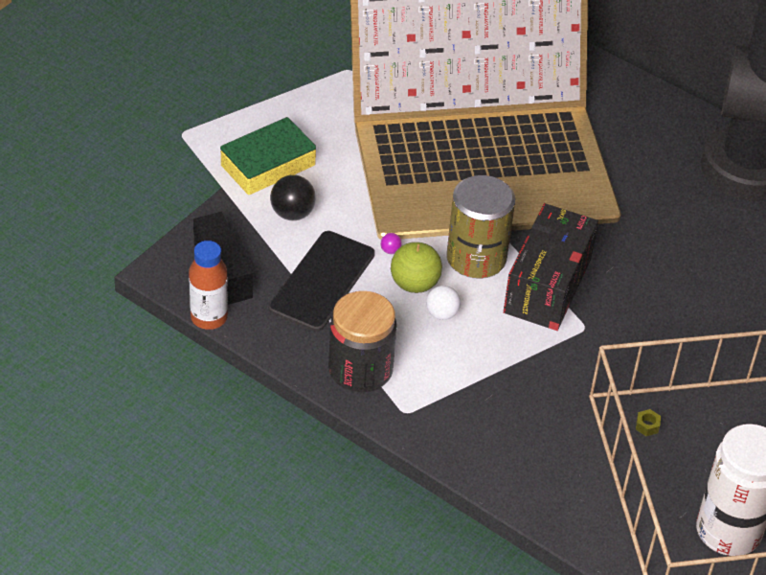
**Question:** Is it the jar near <362, 341> or the laptop near <474, 108> that's closer to the camera?
a: the laptop
b: the jar
**Answer:** b

**Question:** Straight-line distance, the laptop near <474, 108> to the box near <550, 266>?
a: 0.3 m
b: 0.2 m
**Answer:** a

**Question:** Please compare point <118, 417> and point <388, 147> and say which is nearer to the camera.
a: point <118, 417>
b: point <388, 147>
**Answer:** b

**Question:** Say the depth of point <669, 504>.
a: 9.1 m
b: 2.1 m
c: 5.6 m
d: 3.4 m
**Answer:** b

**Question:** Is the box near <550, 266> nearer than 5 m to the camera or not?
a: No
b: Yes
**Answer:** b

